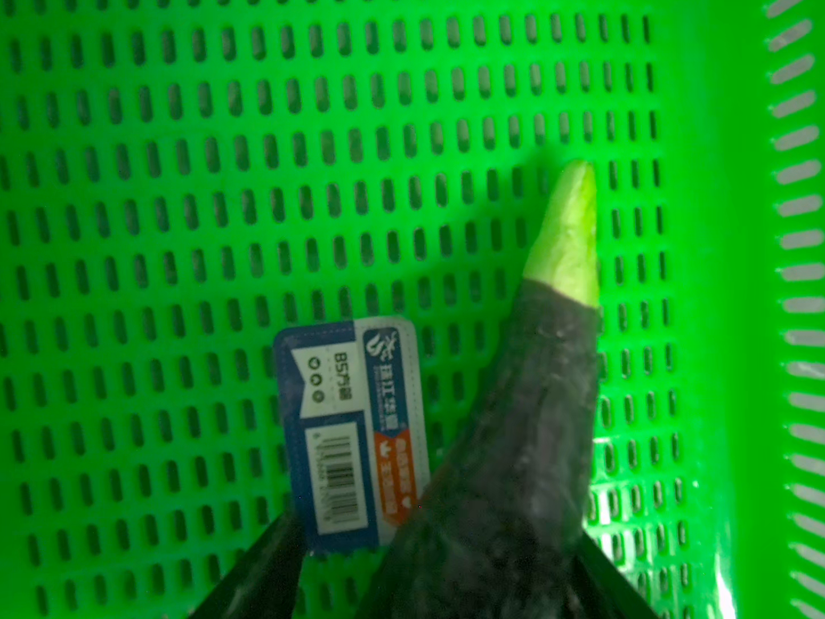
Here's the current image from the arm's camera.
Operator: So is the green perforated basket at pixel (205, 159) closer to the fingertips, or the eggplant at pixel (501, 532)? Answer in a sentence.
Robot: The eggplant — that one's closer.
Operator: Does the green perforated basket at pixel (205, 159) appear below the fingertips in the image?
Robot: No.
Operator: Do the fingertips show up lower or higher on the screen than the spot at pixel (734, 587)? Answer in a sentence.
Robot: The fingertips are higher in the photo.
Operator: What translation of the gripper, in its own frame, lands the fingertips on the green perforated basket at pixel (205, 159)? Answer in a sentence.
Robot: It's 6.4 cm to the left, 7.6 cm up and 5.2 cm forward in the gripper's frame.
